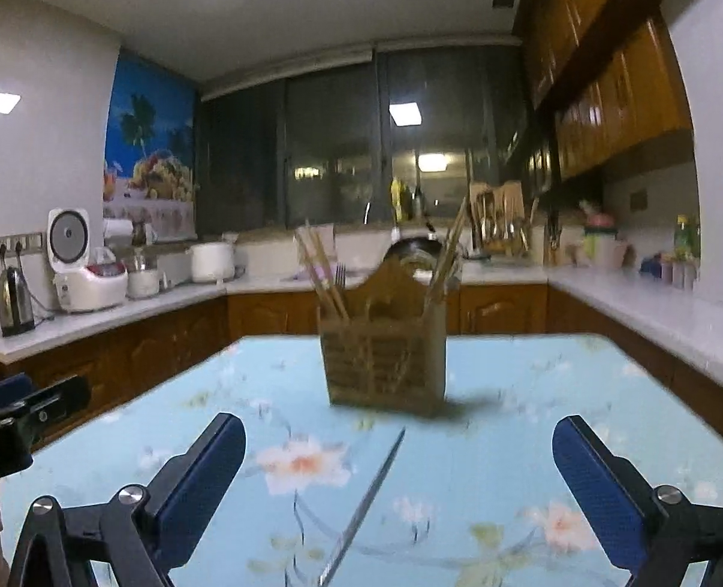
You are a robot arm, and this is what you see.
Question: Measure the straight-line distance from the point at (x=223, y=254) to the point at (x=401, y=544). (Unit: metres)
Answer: 1.94 metres

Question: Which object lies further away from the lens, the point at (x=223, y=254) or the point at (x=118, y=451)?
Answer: the point at (x=223, y=254)

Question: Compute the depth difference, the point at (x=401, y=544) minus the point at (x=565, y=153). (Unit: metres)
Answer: -1.48 metres

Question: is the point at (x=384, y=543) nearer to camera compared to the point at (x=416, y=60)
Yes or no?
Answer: yes

